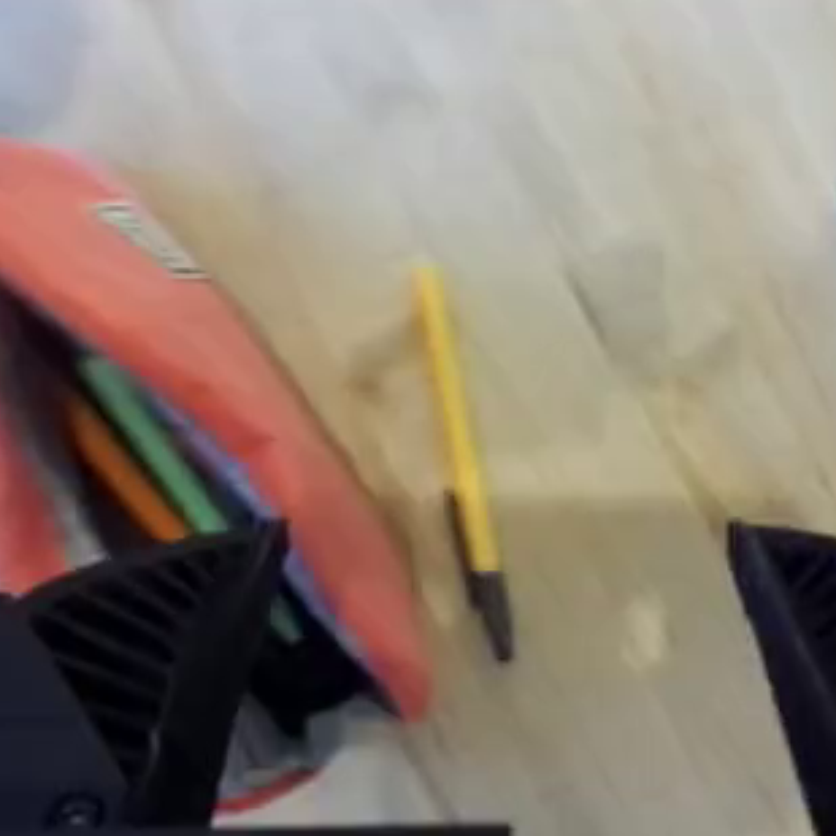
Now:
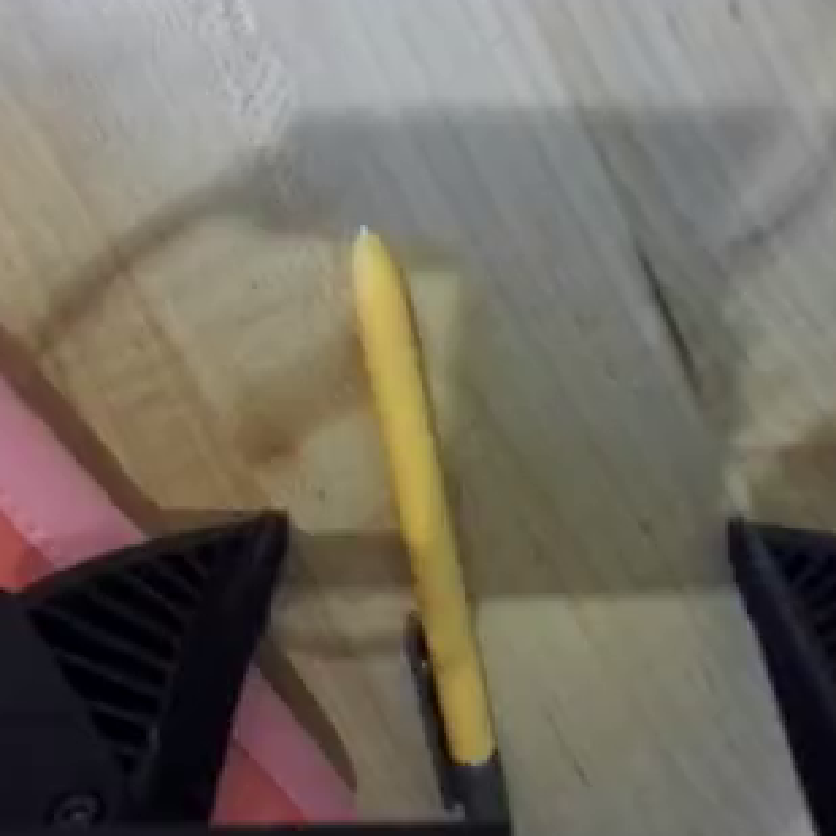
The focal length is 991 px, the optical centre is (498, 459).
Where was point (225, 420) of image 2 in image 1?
[342, 369]
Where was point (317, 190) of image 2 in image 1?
[395, 247]
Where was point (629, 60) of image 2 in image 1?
[553, 179]
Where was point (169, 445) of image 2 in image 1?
[309, 388]
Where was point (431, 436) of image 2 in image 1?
[459, 375]
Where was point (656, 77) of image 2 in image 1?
[568, 187]
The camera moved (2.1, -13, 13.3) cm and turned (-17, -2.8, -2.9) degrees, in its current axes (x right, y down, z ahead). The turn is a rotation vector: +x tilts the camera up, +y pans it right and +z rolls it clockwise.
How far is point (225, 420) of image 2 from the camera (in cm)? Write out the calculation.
Same point in image 1: (342, 369)
Lens distortion: small
Without the rotation = (342, 369) rotated by (17, 2.8, 2.9) degrees = (395, 49)
Parallax in y = 49 - 420 = -371 px
Pixels from centre = 49 - 459 = -410 px
Depth = (focal length * move down - pixels from centre * move ahead) / parallax = (991 * (-13) - (-410) * 13.3) / (-371) = (-12883 - (-5453)) / (-371) = -7430 / (-371) = 20.0 cm
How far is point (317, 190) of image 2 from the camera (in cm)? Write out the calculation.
Same point in image 1: (395, 247)
Lens distortion: small
Without the rotation = (395, 247) rotated by (17, 2.8, 2.9) degrees = (455, -95)
Parallax in y = -95 - 190 = -285 px
Pixels from centre = -95 - 459 = -554 px
Depth = (focal length * move down - pixels from centre * move ahead) / parallax = (991 * (-13) - (-554) * 13.3) / (-285) = (-12883 - (-7368.2)) / (-285) = -5514.8 / (-285) = 19.4 cm
